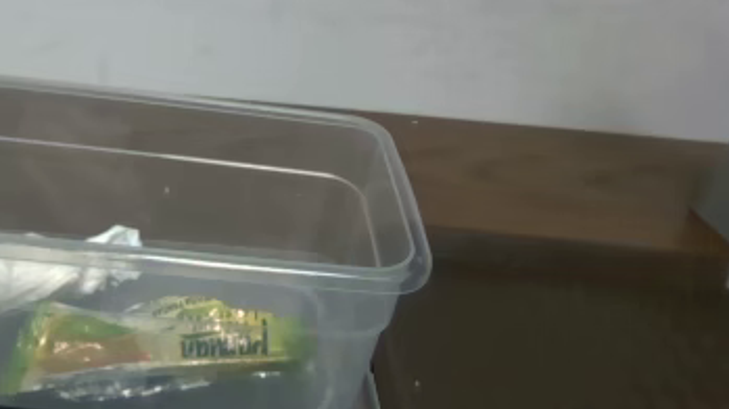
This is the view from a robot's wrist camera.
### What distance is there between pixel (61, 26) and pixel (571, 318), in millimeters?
~442 millimeters

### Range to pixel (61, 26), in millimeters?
Maybe 532 millimeters.

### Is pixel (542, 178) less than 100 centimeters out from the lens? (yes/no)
Yes

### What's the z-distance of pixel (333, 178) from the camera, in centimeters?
Close to 35.2 centimeters.

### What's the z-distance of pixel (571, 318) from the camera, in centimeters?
Around 41.7 centimeters.

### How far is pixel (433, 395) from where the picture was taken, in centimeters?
Somewhere near 33.7 centimeters.

